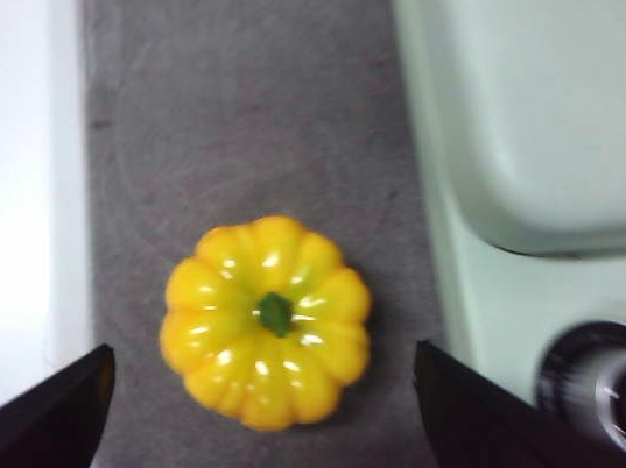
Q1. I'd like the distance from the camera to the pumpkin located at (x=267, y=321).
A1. Its depth is about 17.9 centimeters.

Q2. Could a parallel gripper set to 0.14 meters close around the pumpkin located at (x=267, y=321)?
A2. yes

